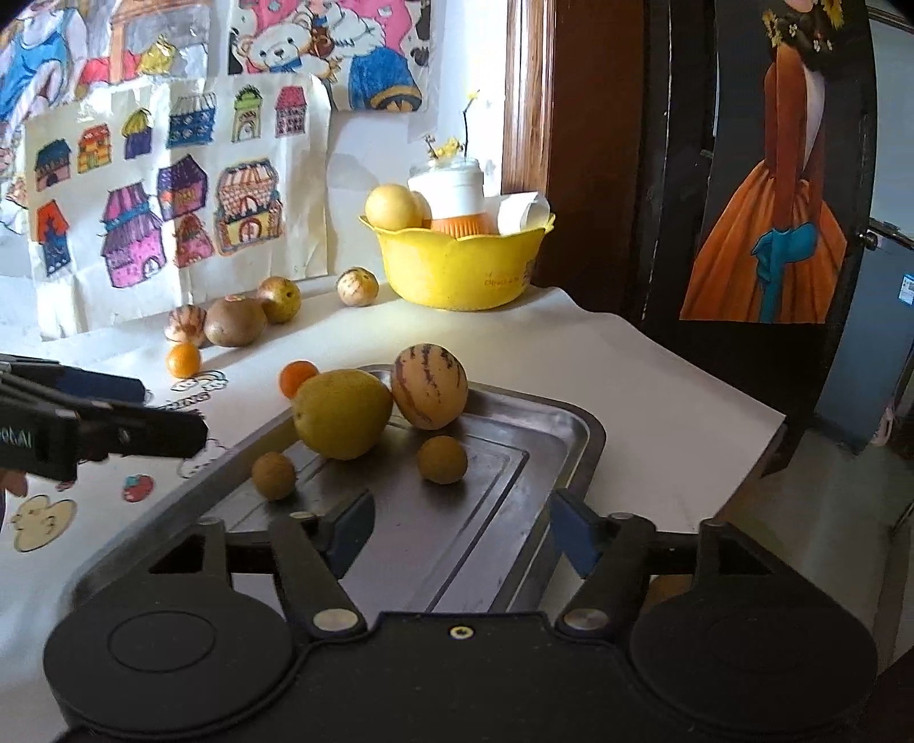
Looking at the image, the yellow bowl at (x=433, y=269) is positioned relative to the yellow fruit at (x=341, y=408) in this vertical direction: up.
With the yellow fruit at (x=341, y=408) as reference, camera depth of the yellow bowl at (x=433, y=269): farther.
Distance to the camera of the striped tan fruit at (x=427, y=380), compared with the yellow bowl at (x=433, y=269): closer.
